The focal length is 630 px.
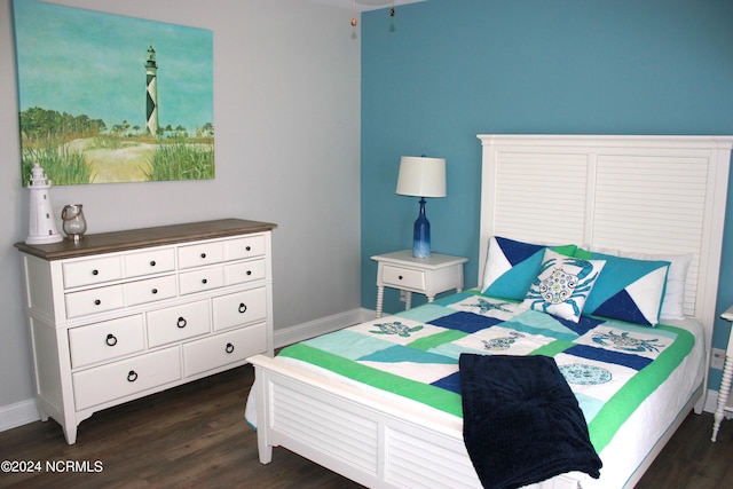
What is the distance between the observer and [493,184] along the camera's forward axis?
4062mm

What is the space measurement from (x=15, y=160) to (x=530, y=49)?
116 inches

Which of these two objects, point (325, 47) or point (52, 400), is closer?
point (52, 400)

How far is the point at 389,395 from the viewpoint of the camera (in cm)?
239

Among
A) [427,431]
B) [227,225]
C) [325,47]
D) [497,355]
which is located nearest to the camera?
[427,431]

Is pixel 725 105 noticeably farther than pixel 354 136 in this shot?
No

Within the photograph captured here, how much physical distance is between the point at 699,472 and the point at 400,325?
1481 mm

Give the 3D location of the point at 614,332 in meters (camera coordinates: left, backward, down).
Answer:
(-1.20, -3.04, 0.43)

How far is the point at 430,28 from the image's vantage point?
4.31m

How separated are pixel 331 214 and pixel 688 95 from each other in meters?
2.49

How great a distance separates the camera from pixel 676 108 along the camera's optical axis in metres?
3.35

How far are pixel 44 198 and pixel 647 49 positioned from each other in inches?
127

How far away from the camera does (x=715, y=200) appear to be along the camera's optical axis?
10.6 ft

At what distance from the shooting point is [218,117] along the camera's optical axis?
391 cm

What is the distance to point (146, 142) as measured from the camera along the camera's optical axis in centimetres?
356

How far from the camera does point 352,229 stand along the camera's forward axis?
16.1 ft

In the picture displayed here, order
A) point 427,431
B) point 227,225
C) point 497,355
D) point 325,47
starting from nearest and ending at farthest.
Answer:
point 427,431 → point 497,355 → point 227,225 → point 325,47

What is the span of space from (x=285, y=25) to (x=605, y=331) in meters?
2.80

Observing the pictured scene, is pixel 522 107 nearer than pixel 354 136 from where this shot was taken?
Yes

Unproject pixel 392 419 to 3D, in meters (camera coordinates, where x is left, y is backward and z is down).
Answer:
(-0.09, -2.31, 0.64)

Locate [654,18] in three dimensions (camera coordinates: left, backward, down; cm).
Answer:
(-154, -337, -121)

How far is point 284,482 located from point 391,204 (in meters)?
2.47

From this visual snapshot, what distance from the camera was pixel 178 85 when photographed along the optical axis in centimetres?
367
